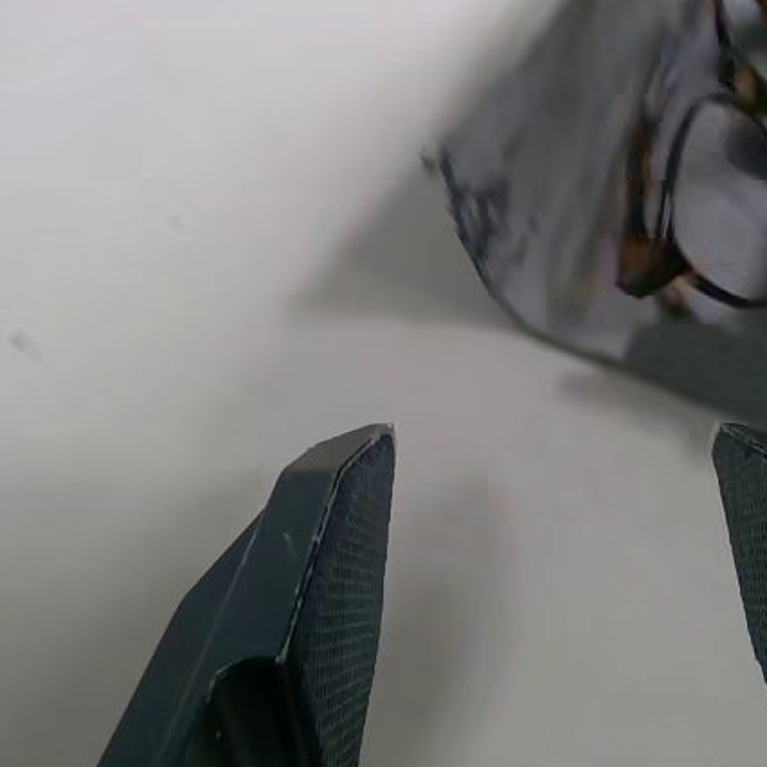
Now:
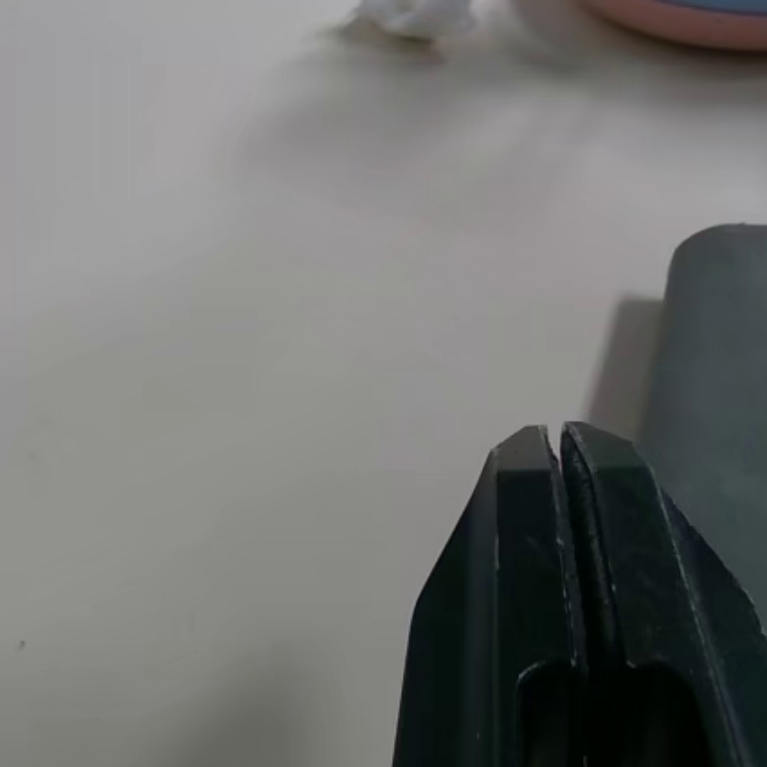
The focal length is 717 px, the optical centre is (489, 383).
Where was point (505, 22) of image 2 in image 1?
out of view
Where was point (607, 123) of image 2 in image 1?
out of view
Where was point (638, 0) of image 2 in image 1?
out of view
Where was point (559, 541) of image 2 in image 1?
on the gripper
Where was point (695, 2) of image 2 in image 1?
out of view
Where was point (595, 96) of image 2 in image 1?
out of view
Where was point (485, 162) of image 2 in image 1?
out of view
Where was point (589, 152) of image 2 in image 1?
out of view
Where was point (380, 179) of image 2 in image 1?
out of view
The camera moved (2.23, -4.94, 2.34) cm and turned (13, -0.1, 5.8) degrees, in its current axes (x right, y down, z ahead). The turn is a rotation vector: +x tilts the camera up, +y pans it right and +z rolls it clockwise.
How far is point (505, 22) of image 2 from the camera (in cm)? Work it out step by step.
In image 1: out of view, so can't triangulate
Depth by eye ≈ 33.9 cm
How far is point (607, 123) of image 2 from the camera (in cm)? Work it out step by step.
In image 1: out of view, so can't triangulate
Depth by eye ≈ 28.5 cm
